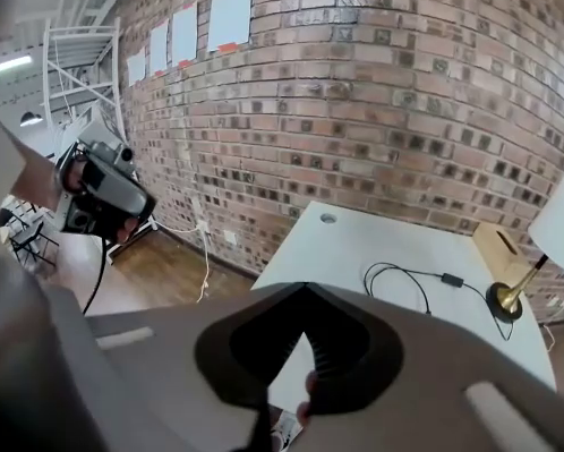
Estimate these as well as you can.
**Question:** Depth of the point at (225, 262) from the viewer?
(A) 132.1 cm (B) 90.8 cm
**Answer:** A

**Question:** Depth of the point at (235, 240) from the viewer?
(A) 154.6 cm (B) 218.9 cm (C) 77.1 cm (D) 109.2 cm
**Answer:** D

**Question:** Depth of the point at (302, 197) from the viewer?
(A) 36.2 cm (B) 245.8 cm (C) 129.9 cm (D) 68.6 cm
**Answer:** D

